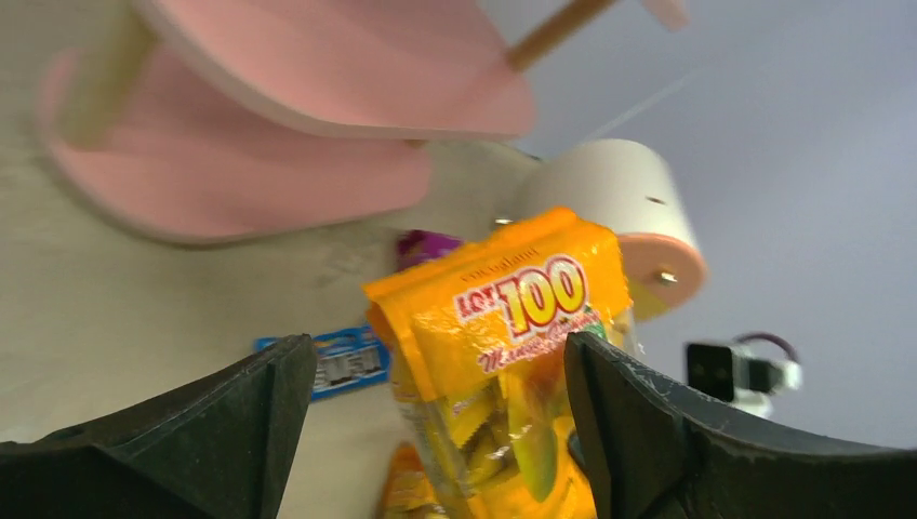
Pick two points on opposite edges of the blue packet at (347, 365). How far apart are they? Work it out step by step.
True span: about 5.3 cm
Edge pixels: (339, 331), (353, 388)
Apparent span = sqrt((353 - 339)^2 + (388 - 331)^2) = 59 px
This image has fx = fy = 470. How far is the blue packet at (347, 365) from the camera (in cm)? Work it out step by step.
Depth = focal length * true span / apparent span = 470 * 5.3 / 59 = 42.2 cm
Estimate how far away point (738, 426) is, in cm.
7.3
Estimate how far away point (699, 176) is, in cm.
80.6
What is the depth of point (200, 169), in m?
0.371
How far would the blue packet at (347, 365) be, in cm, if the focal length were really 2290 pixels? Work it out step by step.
Depth = focal length * true span / apparent span = 2290 * 5.3 / 59 = 205.7 cm
